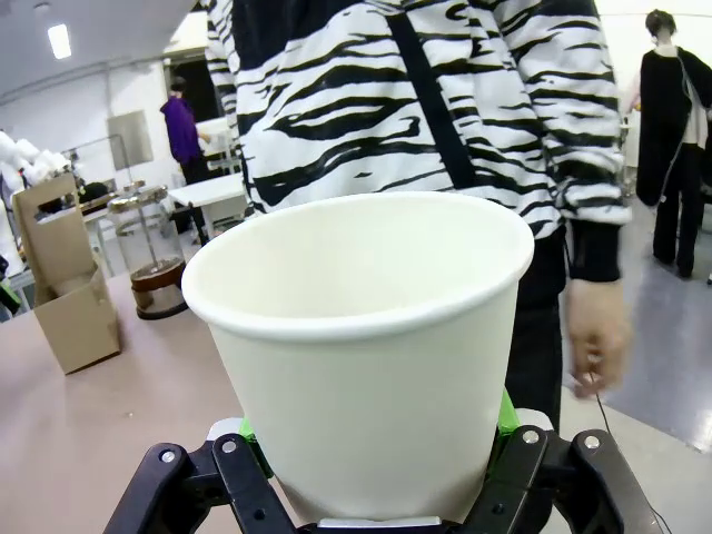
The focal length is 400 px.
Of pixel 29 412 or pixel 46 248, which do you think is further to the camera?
pixel 46 248

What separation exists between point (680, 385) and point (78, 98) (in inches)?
278.87

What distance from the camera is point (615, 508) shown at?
66 mm

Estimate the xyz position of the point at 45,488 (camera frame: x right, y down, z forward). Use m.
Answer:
(-0.261, 0.180, 0.230)

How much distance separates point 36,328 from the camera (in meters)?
0.535

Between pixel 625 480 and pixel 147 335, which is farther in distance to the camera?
pixel 147 335

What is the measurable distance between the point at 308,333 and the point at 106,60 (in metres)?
6.322

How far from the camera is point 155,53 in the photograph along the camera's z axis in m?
4.905

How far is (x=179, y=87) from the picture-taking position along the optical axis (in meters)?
3.700

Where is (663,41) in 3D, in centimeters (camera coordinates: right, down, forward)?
(188.9, -143.4, 164.6)

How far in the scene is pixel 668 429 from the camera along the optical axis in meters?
1.099

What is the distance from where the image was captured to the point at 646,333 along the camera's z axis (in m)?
1.632

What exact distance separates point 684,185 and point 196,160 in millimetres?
4113

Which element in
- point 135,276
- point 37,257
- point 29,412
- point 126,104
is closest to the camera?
point 29,412

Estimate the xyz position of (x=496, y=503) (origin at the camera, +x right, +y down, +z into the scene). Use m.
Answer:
(0.030, 0.049, 0.073)

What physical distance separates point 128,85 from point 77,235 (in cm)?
619.8

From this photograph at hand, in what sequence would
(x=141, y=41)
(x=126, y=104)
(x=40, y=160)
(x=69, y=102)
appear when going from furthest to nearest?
1. (x=126, y=104)
2. (x=69, y=102)
3. (x=141, y=41)
4. (x=40, y=160)

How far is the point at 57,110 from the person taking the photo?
4.405 meters

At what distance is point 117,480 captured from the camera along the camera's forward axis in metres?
0.248

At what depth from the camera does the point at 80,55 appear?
12.010 feet

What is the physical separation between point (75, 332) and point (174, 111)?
3.951 m

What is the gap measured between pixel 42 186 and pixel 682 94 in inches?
110.17

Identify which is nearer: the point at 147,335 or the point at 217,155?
the point at 147,335
